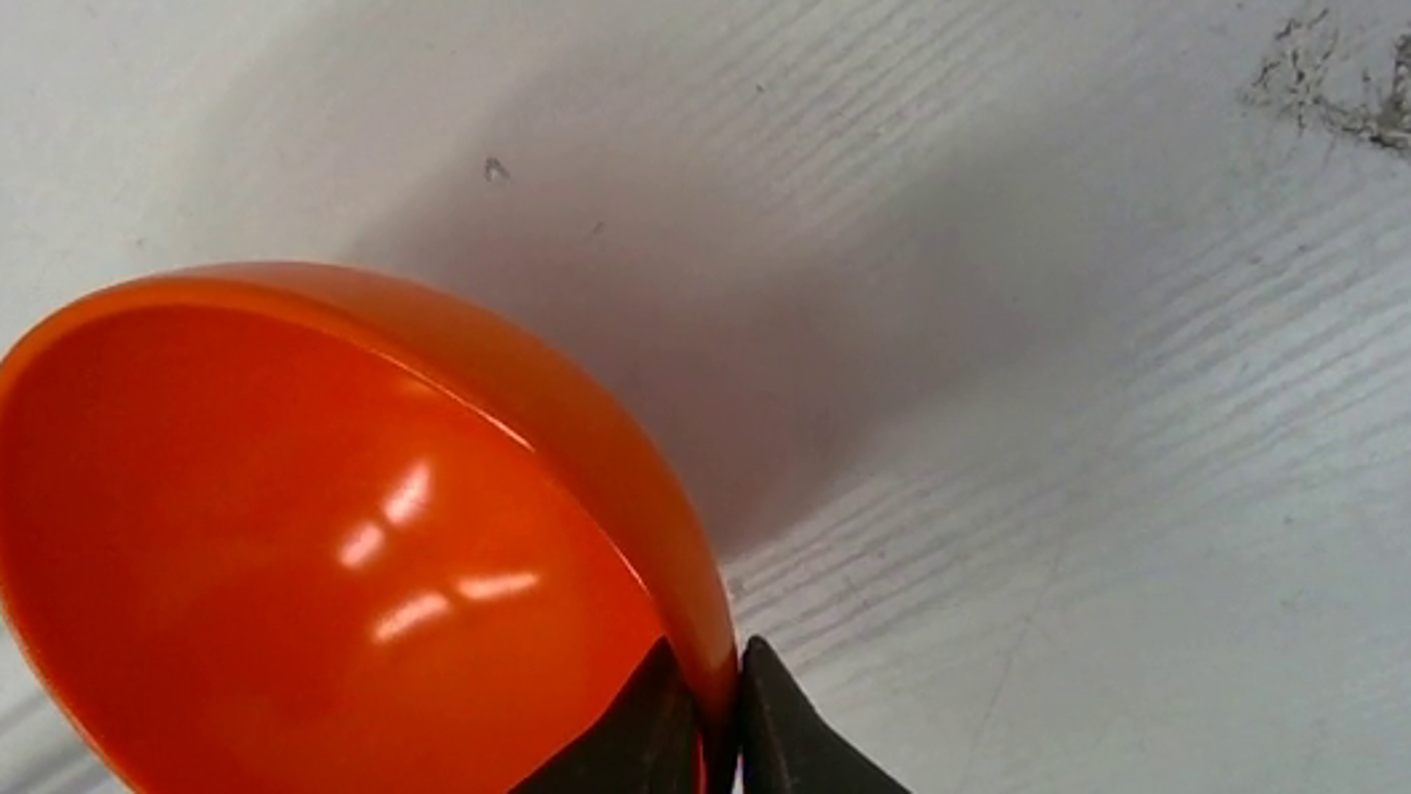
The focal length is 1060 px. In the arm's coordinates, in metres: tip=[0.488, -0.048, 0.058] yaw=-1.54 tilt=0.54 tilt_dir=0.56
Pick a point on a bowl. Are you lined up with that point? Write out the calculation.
Bowl: at (327, 549)
Spot straight below the gripper: (786, 505)
Error right in the picture: about -0.073 m
Error up in the picture: about -0.004 m
Picture right, in the arm's axes = (cos(yaw), sin(yaw)) = (cos(-1.54), sin(-1.54)) = (0.031, -1.000)
Picture up, in the arm's axes = (-sin(yaw), cos(yaw)) = (1.000, 0.031)
Move = error right * picture right + error up * picture up = -0.073 * (0.031, -1.000) + (-0.004) * (1.000, 0.031) = (-0.006, 0.073) m
Target = tip + move = (0.488, -0.048) + (-0.006, 0.073) = (0.482, 0.025) m
Length of the move = sqrt((-0.006)^2 + 0.073^2) = 0.073 m
Lined up (within 0.02 m)? 0.073 >= 0.02, so no
